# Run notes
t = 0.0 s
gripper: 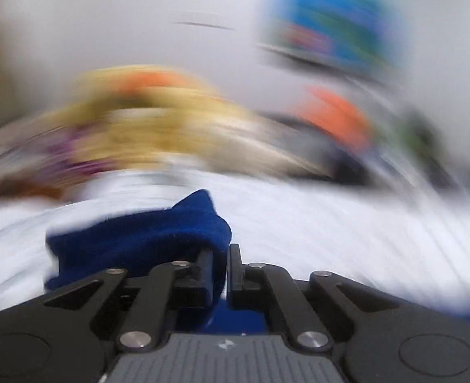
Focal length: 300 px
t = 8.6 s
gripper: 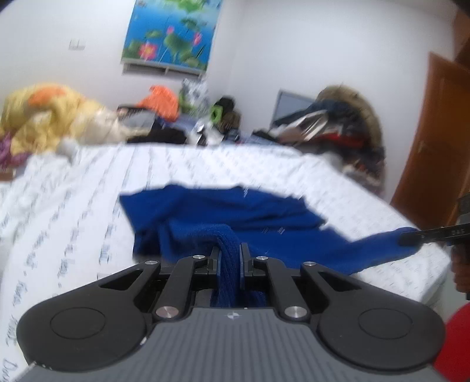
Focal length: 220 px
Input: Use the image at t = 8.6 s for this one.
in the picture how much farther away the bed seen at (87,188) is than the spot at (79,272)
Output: About 0.202 m
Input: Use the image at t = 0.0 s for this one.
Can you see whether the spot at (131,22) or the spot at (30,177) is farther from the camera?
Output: The spot at (131,22)
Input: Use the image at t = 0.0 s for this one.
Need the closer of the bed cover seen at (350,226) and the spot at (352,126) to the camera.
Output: The bed cover seen at (350,226)
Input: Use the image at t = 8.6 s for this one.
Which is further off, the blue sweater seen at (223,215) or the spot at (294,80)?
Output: The spot at (294,80)
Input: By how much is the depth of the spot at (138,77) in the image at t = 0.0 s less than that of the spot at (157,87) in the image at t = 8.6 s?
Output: 0.822 m
